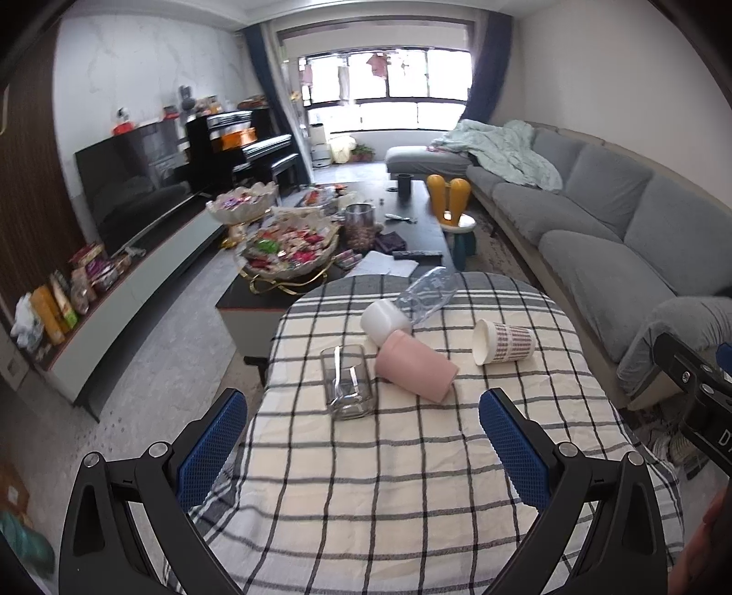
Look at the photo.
Prompt: What's the range from the camera to point (261, 185)? Answer in inches. Digits only.
Response: 28.0

Prompt: How far is point (331, 298) from where the picture was taken? Answer in inches. Digits only.
Response: 23.0

Prompt: I wonder if point (262, 364) is further away from the camera than point (562, 227). Yes or no?
Response: No.

Prompt: Is distance camera to point (495, 359) smaller than 8 inches? Yes or no?
Response: No.

Prompt: Compared with point (222, 187), is point (233, 359) farther from the camera? Yes or no?
Response: No.

